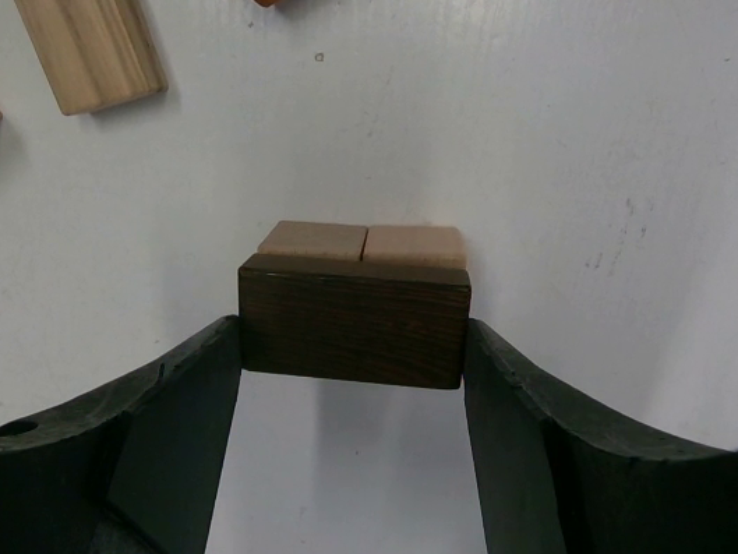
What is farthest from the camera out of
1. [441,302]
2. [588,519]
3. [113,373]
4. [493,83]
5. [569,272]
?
[113,373]

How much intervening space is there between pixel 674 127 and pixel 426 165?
7.8cm

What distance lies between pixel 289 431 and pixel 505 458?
0.443ft

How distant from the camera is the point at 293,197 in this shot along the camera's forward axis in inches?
7.23

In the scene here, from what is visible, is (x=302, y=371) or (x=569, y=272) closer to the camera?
(x=302, y=371)

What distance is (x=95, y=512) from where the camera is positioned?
0.073 meters

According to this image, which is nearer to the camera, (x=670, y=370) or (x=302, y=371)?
(x=302, y=371)

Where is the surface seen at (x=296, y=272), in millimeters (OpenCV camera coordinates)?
(-18, -1, 140)

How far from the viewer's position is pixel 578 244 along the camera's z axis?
0.601 feet

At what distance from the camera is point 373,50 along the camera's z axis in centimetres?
16.5

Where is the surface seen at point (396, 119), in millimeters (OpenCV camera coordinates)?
(9, -50, 172)

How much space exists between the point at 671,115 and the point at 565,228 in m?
0.046

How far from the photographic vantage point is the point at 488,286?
19.1 centimetres

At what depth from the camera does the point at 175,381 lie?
0.100 m

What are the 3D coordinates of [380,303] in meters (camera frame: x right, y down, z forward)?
(0.003, 0.007, 0.140)

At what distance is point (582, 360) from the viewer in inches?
7.85

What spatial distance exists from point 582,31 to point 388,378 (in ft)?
0.381

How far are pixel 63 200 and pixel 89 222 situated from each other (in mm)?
11

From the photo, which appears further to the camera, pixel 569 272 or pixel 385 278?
pixel 569 272

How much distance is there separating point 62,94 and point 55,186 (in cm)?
3.8

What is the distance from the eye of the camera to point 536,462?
81 mm

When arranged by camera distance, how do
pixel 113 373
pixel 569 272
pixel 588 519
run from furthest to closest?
pixel 113 373 → pixel 569 272 → pixel 588 519

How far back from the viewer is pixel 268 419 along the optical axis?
21.7cm
